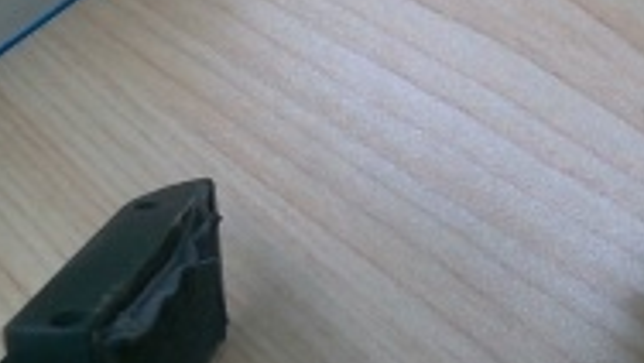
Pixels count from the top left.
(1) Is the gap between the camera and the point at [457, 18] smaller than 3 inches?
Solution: No
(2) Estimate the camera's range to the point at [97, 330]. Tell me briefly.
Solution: The camera is separated from the point at [97, 330] by 2.5 inches.
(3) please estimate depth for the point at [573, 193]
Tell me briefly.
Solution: The point at [573, 193] has a depth from the camera of 4.4 inches.
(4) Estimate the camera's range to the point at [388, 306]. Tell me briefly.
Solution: In camera coordinates, the point at [388, 306] has a depth of 4.2 inches.
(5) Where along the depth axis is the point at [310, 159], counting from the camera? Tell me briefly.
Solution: The camera is separated from the point at [310, 159] by 4.6 inches.
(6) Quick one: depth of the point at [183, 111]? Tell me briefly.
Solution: The point at [183, 111] is at a depth of 4.9 inches.
